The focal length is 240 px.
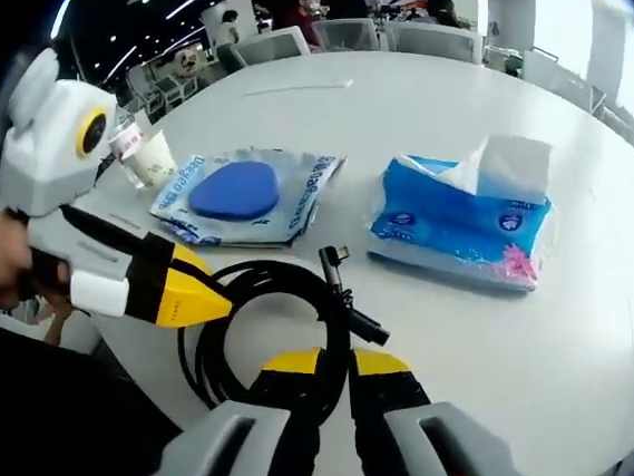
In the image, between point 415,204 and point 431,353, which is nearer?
point 431,353

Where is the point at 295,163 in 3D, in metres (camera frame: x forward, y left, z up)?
(0.255, 0.024, 0.084)

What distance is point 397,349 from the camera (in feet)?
0.44

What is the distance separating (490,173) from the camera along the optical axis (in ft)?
0.39

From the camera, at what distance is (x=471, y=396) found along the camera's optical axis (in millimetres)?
102

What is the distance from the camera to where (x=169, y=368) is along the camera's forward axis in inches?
5.71

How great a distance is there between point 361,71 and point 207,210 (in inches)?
23.45

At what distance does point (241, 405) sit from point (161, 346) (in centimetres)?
15.4

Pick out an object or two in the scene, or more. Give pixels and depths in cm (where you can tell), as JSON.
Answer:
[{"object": "wipes pack", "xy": [247, 198], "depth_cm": 22.5}, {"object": "coiled black cable", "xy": [247, 329]}]

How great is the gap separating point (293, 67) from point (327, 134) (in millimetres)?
666

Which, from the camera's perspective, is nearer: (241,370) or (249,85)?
(241,370)

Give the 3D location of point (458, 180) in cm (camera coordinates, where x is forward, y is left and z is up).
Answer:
(11.9, -8.3, 3.5)

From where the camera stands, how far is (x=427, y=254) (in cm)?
14.8

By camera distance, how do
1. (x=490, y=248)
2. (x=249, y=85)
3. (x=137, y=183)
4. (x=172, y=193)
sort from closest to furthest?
(x=490, y=248) → (x=172, y=193) → (x=137, y=183) → (x=249, y=85)

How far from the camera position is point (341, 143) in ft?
0.93

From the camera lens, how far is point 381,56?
0.72m

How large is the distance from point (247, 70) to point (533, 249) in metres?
1.26

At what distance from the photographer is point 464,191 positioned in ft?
0.43
